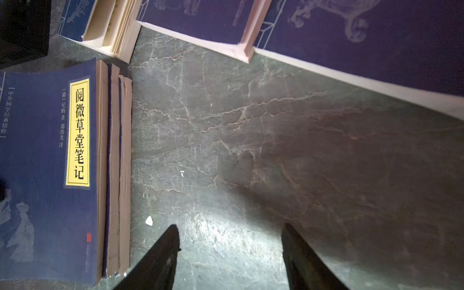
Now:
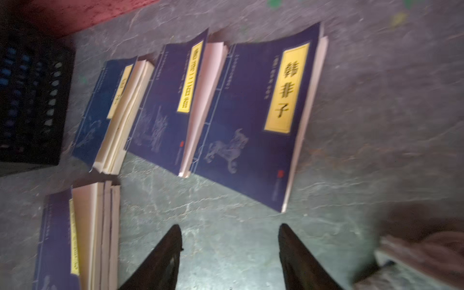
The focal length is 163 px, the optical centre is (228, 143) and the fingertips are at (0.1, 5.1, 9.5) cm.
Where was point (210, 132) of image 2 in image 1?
out of view
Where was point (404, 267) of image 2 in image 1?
out of view
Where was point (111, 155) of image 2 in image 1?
[116, 24]
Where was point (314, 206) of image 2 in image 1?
out of view
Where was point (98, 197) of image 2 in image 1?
[103, 84]
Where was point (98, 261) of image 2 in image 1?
[103, 175]
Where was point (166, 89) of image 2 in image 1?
out of view
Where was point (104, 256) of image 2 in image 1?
[113, 170]
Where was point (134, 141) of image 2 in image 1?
[153, 4]
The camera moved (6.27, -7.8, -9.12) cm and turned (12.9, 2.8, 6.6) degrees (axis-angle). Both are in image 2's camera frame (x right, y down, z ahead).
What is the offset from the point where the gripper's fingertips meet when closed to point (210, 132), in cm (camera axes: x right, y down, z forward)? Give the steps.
In image 1: out of view, so can't triangulate
Estimated depth ≈ 23.2 cm
Right of the camera ≈ -2.6 cm
Down from the camera ≈ -1.4 cm
Offset = (right, down, depth) − fingertips = (-2.6, -1.4, 23.2) − (0.1, 5.1, 9.5) = (-2.7, -6.5, 13.7) cm
Between the fingers? no
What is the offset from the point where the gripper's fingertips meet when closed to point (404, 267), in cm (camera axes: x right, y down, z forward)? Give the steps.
In image 1: out of view, so can't triangulate
Estimated depth ≈ 14.2 cm
Right of the camera ≈ 15.3 cm
Down from the camera ≈ 10.1 cm
Offset = (right, down, depth) − fingertips = (15.3, 10.1, 14.2) − (0.1, 5.1, 9.5) = (15.2, 5.0, 4.7) cm
Between the fingers? no
